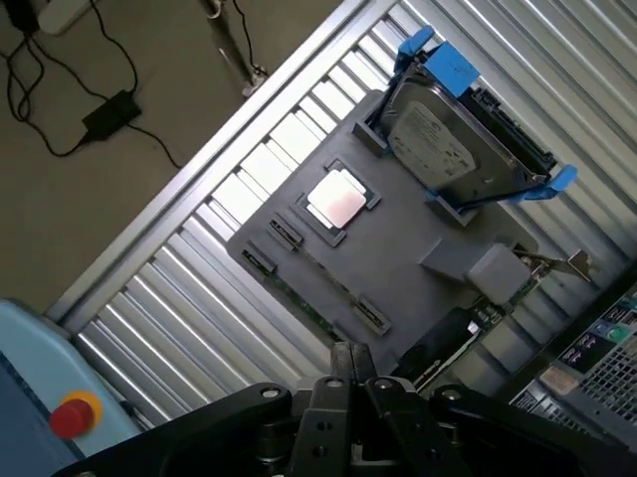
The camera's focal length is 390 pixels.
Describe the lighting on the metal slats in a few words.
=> Uneven, with bright glare
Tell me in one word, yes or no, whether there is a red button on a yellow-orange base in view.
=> Yes
Say how much deeper the spot at pixel (121, 126) sits than the spot at pixel (542, 389). No need to be exact.
=> 852mm.
Could you estimate how far the spot at pixel (338, 441) is from the camera? No need to be exact.
=> 79mm.
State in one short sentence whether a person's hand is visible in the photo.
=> No, there is no person's hand visible.
